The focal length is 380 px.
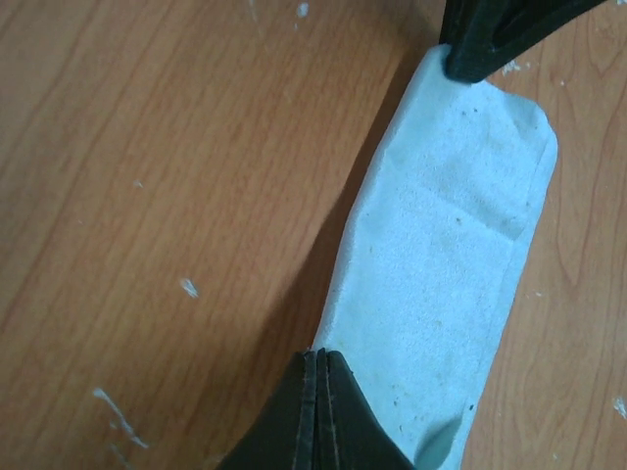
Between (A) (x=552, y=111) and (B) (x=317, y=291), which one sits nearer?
(B) (x=317, y=291)

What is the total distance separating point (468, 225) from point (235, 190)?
3.13 inches

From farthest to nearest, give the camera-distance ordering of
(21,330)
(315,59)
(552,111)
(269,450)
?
(552,111)
(315,59)
(21,330)
(269,450)

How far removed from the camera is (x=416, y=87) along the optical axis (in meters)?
0.135

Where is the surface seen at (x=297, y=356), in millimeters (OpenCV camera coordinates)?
(-3, 28, 89)

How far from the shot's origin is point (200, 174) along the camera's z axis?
0.382 ft

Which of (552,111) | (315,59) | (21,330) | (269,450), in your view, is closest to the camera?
(269,450)

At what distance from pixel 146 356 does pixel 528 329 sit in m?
0.124

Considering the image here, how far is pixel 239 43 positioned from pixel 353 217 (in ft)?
0.228

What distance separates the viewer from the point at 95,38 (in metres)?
0.117

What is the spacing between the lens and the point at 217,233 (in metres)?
0.115

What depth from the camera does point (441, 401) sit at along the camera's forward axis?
0.119 metres

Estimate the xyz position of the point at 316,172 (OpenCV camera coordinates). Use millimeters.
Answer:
(2, -21, 125)

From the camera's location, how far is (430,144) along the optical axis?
0.132m

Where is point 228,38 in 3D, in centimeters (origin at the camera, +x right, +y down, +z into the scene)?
(-2.7, -6.6, 12.7)

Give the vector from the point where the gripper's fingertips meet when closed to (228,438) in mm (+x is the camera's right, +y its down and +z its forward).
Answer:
(-24, 21, 10)

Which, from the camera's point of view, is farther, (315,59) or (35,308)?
(315,59)

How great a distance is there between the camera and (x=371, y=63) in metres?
0.137

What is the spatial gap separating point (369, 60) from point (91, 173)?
0.100 metres

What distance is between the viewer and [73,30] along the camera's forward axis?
0.379 ft

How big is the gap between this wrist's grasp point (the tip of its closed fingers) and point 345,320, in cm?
2.4

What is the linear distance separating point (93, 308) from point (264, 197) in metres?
0.057

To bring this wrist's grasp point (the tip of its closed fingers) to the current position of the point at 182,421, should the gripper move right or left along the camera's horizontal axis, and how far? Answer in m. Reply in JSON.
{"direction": "left", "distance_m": 0.036}

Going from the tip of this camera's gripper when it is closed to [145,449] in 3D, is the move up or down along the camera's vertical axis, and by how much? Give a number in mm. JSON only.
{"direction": "down", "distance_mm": 22}

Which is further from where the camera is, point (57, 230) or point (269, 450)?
point (57, 230)

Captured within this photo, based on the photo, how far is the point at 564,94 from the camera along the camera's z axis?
0.156 m

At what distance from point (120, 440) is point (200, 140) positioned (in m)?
0.087
